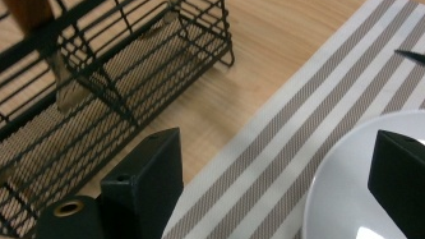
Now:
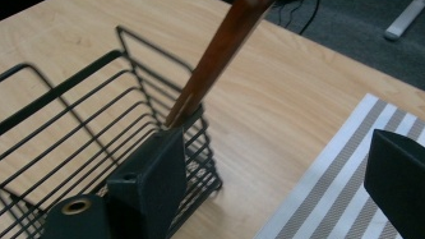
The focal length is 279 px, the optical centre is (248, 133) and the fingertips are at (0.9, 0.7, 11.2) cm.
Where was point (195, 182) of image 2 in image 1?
[202, 56]
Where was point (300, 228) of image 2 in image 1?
[309, 97]
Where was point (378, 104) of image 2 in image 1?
out of view
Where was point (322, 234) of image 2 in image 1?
[330, 104]
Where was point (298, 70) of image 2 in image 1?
out of view
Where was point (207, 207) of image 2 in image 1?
[219, 81]
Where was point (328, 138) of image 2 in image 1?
[338, 25]
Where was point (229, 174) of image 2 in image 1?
[240, 55]
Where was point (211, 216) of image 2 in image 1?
[223, 88]
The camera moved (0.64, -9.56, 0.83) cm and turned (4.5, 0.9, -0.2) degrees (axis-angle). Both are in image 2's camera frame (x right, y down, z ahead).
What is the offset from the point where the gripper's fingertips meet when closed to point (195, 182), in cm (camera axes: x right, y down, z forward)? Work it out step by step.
Match in image 1: (202, 56)
Lens distortion: small
With the camera's turn undone = (202, 56) rotated by (-4.5, -0.9, 0.2) degrees = (199, 79)
Shift in y = 79 - 182 = -103 px
Pixels from centre = 79 - 133 = -54 px
Depth = (focal length * move down - pixels from centre * move ahead) / shift = (279 * (-9.56) - (-54) * 0.83) / (-103) = (-2667.24 - (-44.82)) / (-103) = -2622.42 / (-103) = 25.5 cm
Right of the camera = (x - centre x) * depth / focal length = (195 - 248) * 25.5 / 279 = -4.8 cm
Down from the camera = (y - centre y) * depth / focal length = (182 - 133) * 25.5 / 279 = 4.5 cm
From the fingertips = (right, down, depth) - fingertips = (-4.8, 4.5, 25.5) - (0.9, 0.7, 11.2) = (-5.7, 3.8, 14.3) cm
Would closing now pinch that exact spot? no
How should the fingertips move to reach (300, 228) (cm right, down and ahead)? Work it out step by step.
Match in image 1: (309, 97)
Lens distortion: small
With the camera's turn undone = (309, 97) rotated by (-4.5, -0.9, 0.2) degrees = (304, 119)
Shift in y = 119 - 228 = -109 px
Pixels from centre = 119 - 133 = -14 px
Depth = (focal length * move down - pixels from centre * move ahead) / shift = (279 * (-9.56) - (-14) * 0.83) / (-109) = (-2667.24 - (-11.62)) / (-109) = -2655.62 / (-109) = 24.4 cm
Right of the camera = (x - centre x) * depth / focal length = (300 - 248) * 24.4 / 279 = 4.5 cm
Down from the camera = (y - centre y) * depth / focal length = (228 - 133) * 24.4 / 279 = 8.3 cm
From the fingertips = (right, down, depth) - fingertips = (4.5, 8.3, 24.4) - (0.9, 0.7, 11.2) = (3.6, 7.6, 13.2) cm
Would closing now pinch that exact spot? no
